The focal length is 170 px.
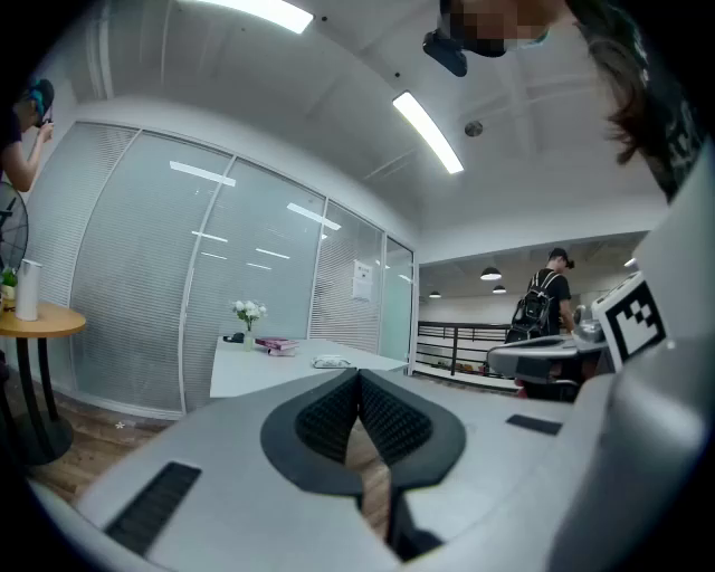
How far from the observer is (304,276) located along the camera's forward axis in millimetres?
1655

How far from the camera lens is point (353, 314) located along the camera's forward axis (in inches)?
80.61

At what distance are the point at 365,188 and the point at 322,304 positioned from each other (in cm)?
190.5

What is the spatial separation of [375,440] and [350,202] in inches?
95.48

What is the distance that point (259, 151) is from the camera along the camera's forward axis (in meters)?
1.361

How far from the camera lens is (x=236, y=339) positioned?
1.046 m

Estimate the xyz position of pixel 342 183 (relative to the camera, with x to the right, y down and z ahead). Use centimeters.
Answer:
(-18.7, -140.7, 209.0)

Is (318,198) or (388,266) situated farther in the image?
(388,266)

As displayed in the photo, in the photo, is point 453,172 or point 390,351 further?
point 390,351

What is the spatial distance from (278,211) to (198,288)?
1008mm

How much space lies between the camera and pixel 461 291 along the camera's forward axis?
4.654 meters

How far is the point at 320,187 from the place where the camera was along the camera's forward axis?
185.2 cm

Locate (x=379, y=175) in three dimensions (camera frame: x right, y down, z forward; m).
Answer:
(0.382, -1.833, 2.483)

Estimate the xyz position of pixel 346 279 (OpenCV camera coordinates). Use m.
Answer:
(-0.112, -0.081, 2.014)

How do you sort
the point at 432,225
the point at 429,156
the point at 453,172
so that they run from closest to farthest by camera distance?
the point at 453,172 < the point at 429,156 < the point at 432,225

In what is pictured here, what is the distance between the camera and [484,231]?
235.8cm

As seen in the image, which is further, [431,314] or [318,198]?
[431,314]

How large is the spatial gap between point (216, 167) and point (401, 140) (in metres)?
2.514

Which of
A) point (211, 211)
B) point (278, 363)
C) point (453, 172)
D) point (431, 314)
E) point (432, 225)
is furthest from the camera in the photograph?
point (431, 314)

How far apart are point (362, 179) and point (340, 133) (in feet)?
2.651

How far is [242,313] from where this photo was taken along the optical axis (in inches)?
34.08

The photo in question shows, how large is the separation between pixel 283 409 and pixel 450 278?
5644 mm

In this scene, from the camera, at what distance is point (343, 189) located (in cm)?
209.6
